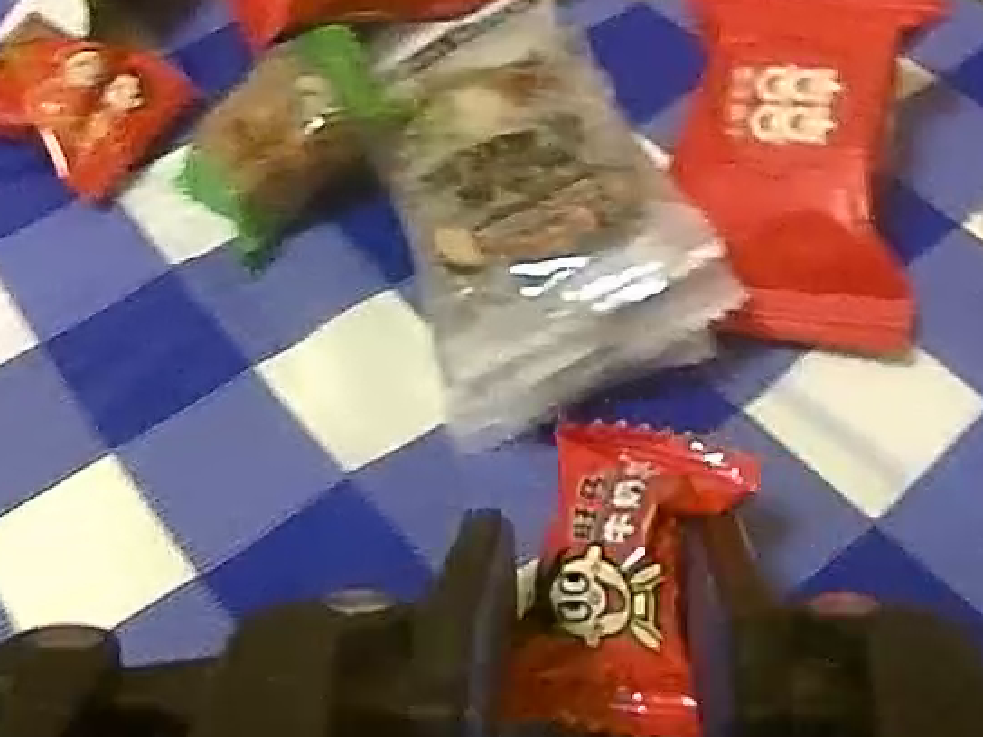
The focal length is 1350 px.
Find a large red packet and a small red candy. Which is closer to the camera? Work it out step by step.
Large red packet: at (801, 150), depth ≈ 20.9 cm
Small red candy: at (611, 611), depth ≈ 14.7 cm
Depths: 14.7 < 20.9
Closer to the camera: small red candy
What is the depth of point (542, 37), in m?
0.235
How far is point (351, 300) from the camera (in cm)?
22.0
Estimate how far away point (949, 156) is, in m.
0.241
